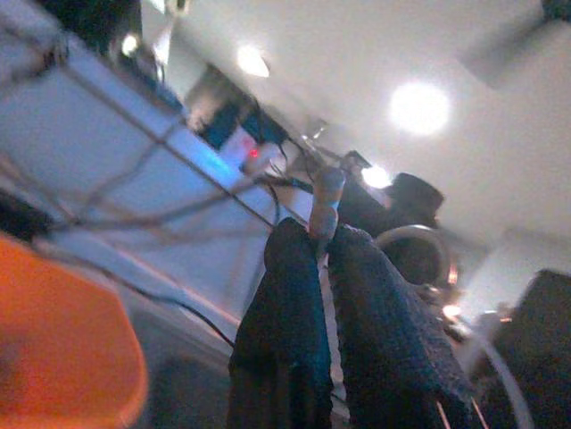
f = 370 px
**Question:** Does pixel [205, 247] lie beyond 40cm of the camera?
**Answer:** Yes

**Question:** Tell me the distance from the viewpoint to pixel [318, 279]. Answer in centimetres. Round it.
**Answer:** 8cm

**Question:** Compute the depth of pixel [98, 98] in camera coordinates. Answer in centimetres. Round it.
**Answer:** 46cm

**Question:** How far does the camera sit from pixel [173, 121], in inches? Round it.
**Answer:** 19in

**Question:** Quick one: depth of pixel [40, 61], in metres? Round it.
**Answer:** 0.43m

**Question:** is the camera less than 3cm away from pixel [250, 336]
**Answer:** No

